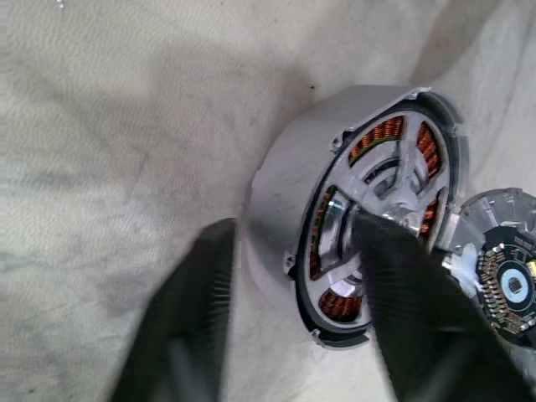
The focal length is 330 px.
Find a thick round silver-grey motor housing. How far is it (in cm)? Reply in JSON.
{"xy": [382, 150], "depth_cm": 11.2}
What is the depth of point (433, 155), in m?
0.131
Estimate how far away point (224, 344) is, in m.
0.073
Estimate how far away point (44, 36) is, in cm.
7.5
